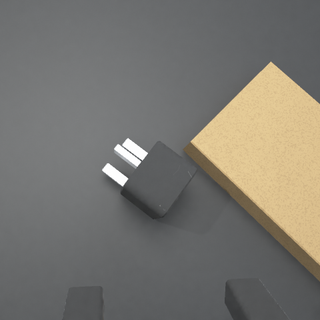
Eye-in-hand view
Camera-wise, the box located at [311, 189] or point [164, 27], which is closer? the box located at [311, 189]
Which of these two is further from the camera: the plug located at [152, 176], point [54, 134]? point [54, 134]
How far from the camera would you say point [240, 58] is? about 25.1 cm
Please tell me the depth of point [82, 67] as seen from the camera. about 22.7 cm
